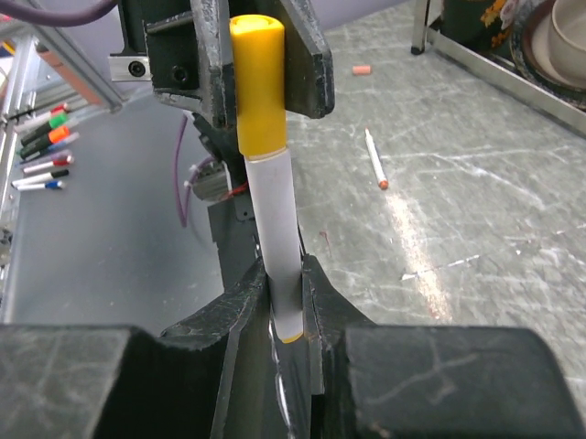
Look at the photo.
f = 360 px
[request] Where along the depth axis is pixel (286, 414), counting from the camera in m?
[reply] 0.42
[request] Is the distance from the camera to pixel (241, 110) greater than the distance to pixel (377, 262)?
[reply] No
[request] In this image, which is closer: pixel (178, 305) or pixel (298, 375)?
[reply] pixel (298, 375)
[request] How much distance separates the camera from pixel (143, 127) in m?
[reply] 0.69
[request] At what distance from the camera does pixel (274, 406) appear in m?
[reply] 0.42
